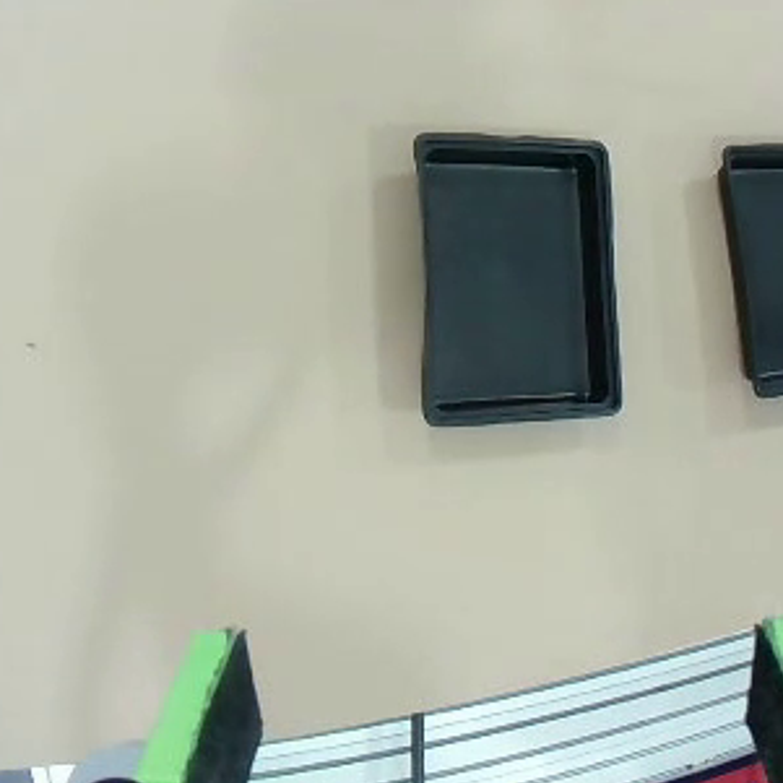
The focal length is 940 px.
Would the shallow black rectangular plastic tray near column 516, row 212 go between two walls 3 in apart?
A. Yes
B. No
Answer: B
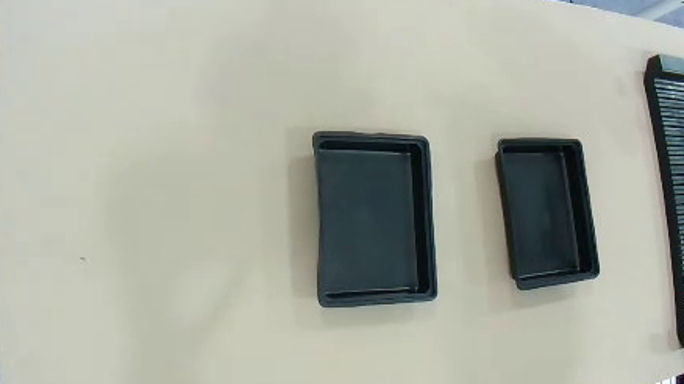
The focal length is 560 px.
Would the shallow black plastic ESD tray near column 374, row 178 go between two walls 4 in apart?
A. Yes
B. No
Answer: B
